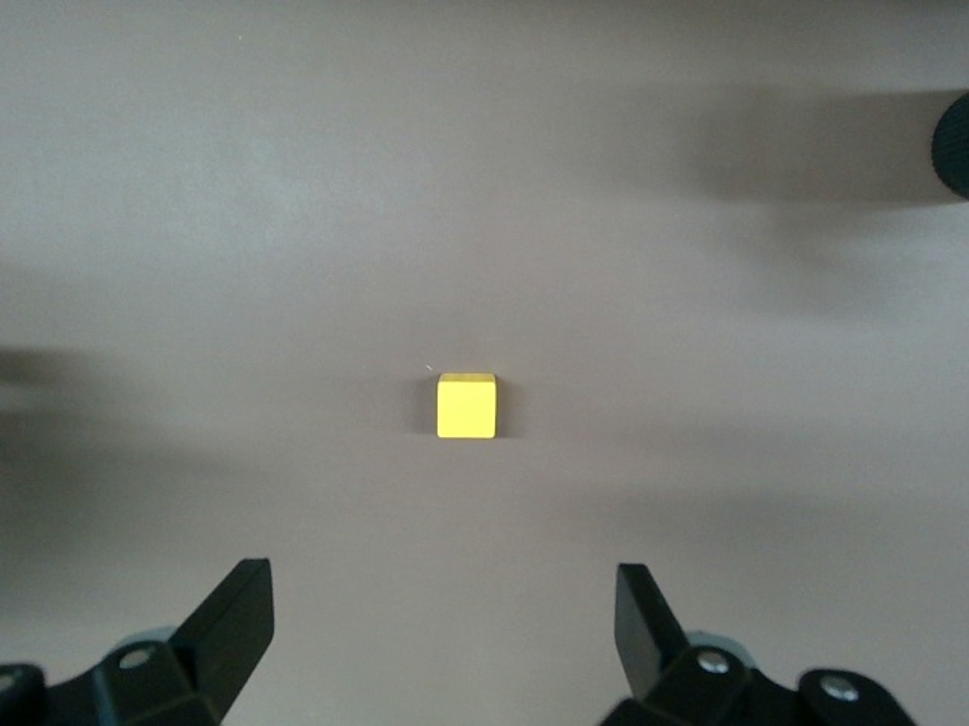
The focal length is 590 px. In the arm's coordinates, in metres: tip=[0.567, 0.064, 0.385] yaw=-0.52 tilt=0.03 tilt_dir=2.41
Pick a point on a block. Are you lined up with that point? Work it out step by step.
Block: pixel (467, 406)
Where the gripper would land: (485, 391)
Error right in the picture ≈ -0.016 m
Error up in the picture ≈ -0.013 m
Picture right, in the arm's axes = (cos(yaw), sin(yaw)) = (cos(-0.52), sin(-0.52)) = (0.868, -0.497)
Picture up, in the arm's axes = (-sin(yaw), cos(yaw)) = (0.497, 0.868)
Move = error right × picture right + error up × picture up = -0.016 × (0.868, -0.497) + (-0.013) × (0.497, 0.868) = (-0.020, -0.003) m
New position = tip + move = (0.567, 0.064) + (-0.020, -0.003) = (0.547, 0.061) m
Distance to move = √((-0.020)² + (-0.003)²) = 0.02022 m
Lined up (within 0.02 m)? 0.02022 ≥ 0.02, so no
